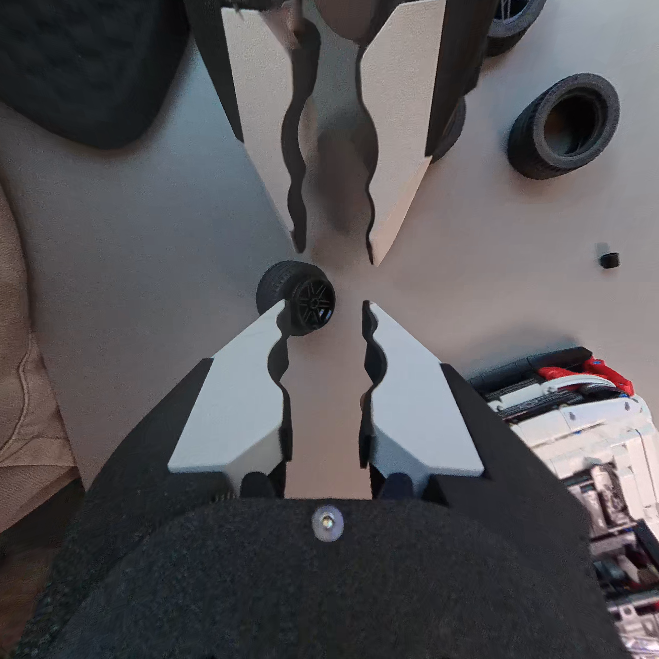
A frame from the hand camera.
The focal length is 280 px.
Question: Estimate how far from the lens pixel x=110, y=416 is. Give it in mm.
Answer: about 221 mm

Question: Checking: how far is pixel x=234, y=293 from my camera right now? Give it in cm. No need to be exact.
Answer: about 19 cm

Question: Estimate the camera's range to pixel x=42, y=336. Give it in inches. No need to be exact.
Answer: about 8 in

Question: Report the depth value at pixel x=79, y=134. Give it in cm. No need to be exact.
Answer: about 16 cm

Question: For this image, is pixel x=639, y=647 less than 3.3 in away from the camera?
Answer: no

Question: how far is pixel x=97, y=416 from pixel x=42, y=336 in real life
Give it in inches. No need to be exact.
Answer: about 3 in

